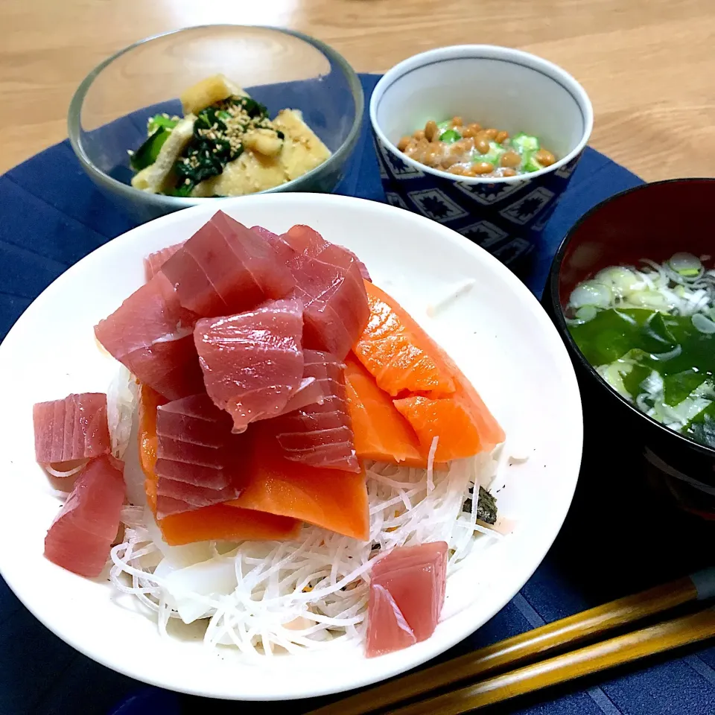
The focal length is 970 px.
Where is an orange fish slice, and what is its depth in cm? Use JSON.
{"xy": [207, 515], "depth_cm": 28.4}
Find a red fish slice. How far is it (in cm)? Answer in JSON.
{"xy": [252, 360], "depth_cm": 27.1}
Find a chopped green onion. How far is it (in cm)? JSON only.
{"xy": [590, 295], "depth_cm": 37.5}
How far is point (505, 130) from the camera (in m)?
0.436
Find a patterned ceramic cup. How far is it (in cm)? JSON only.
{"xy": [488, 105], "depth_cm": 43.4}
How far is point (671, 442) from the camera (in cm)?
29.9
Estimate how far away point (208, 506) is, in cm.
28.2
